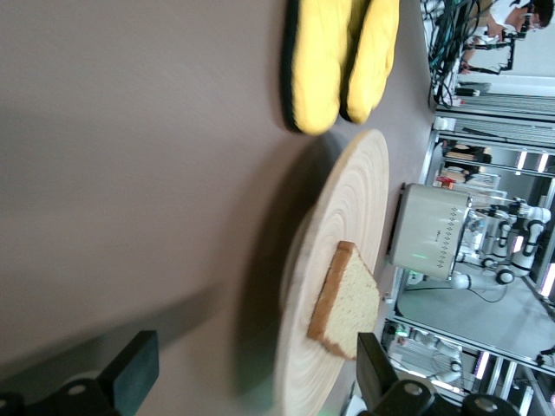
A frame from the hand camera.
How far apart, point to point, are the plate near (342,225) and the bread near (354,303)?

8.9 centimeters

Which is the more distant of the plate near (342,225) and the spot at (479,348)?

The spot at (479,348)

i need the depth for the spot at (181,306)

17.4 centimeters

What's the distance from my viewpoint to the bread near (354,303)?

33.9 centimeters

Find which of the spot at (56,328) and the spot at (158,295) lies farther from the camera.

The spot at (158,295)

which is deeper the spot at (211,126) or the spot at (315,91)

The spot at (315,91)

